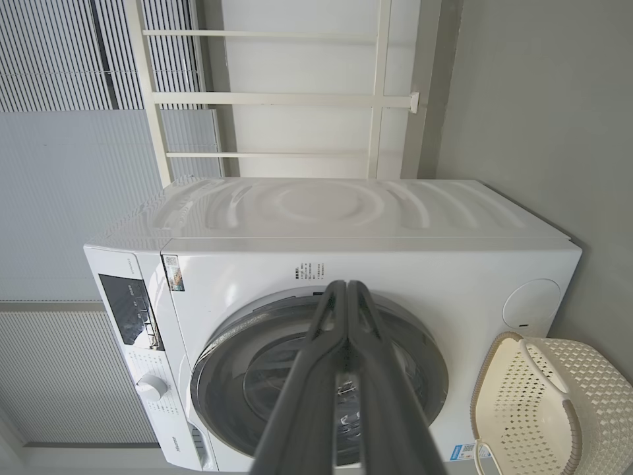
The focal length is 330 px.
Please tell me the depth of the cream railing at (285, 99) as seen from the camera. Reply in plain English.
The cream railing at (285, 99) has a depth from the camera of 42.4 inches.
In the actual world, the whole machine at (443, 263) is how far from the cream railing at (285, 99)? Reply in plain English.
The whole machine at (443, 263) and the cream railing at (285, 99) are 32.7 inches apart.
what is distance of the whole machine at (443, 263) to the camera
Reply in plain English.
Relative to the camera, the whole machine at (443, 263) sits at a depth of 19.0 inches.
